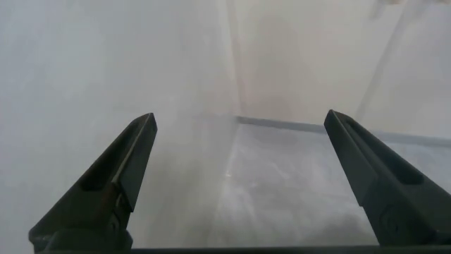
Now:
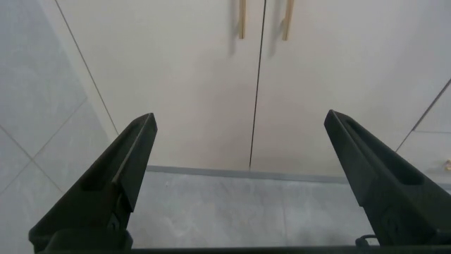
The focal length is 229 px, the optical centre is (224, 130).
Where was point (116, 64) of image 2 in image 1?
[260, 33]
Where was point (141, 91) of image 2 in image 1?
[273, 56]
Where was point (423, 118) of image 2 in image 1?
out of view
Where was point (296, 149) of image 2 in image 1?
[403, 114]
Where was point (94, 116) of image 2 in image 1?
[227, 76]
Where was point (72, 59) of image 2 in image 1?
[223, 28]
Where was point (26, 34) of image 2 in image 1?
[207, 10]
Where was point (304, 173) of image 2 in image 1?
[403, 137]
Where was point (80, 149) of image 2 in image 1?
[220, 102]
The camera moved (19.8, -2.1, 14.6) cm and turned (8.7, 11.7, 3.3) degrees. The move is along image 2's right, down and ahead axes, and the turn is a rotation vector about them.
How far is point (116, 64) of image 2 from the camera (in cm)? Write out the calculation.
In image 1: (260, 33)
Lens distortion: small
Corrected for the turn = (260, 33) rotated by (-8.7, -11.7, -3.3) degrees = (208, 72)
Disparity in x = 208 − 116 = 92 px
Pixels from centre = 208 − 224 = -16 px
Depth = (focal length × move right − pixels from centre × move ahead) / disparity = (229 × 19.8 − (-16) × 14.6) / 92 = (4534.2 − (-233.6)) / 92 = 4767.8 / 92 = 51.8 cm
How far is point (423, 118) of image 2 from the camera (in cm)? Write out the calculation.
In image 1: out of view, so can't triangulate
Depth by eye ≈ 53.8 cm
